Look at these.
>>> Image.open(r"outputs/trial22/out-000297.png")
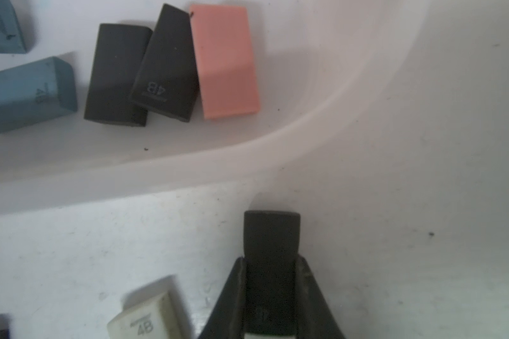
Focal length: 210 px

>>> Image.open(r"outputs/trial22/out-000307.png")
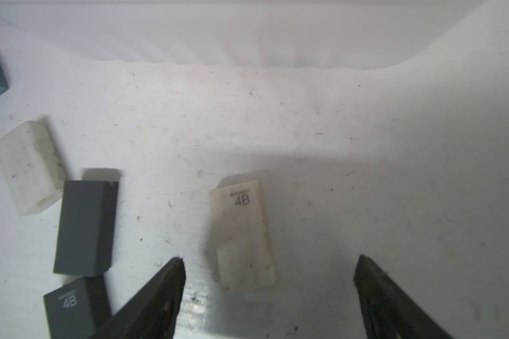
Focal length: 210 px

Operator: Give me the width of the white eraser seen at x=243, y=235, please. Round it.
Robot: 1 in
